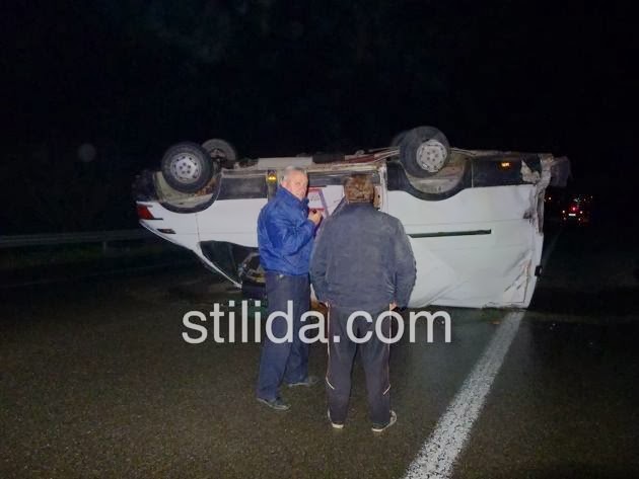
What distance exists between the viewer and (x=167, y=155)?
5.73 m

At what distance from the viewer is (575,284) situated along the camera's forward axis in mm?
9445

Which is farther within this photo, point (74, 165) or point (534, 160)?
point (74, 165)

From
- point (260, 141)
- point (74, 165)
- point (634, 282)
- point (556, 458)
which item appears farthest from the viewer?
point (260, 141)

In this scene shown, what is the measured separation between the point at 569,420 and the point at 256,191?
3557mm

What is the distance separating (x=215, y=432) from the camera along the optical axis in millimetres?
3592

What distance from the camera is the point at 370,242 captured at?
342 centimetres

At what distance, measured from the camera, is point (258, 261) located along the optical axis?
20.5ft

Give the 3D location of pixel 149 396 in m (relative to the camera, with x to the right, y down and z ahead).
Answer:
(-1.27, 1.18, 4.21)

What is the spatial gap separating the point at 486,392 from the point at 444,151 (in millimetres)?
2313

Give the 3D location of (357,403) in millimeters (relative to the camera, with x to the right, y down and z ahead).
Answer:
(278, 1202, 4117)

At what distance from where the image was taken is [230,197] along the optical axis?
5.88m

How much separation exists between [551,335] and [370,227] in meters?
3.51

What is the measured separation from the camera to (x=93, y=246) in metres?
15.2

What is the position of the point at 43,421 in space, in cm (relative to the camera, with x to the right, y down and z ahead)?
(-183, 121, 372)

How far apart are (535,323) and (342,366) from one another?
3.75 metres

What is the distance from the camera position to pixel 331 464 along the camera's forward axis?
3189 mm

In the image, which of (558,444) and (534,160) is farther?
(534,160)

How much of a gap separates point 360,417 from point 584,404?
64.7 inches

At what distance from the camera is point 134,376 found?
183 inches

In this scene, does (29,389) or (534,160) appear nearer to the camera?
(29,389)

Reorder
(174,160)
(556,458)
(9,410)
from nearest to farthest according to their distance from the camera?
(556,458)
(9,410)
(174,160)

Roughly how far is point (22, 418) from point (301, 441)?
6.23 feet
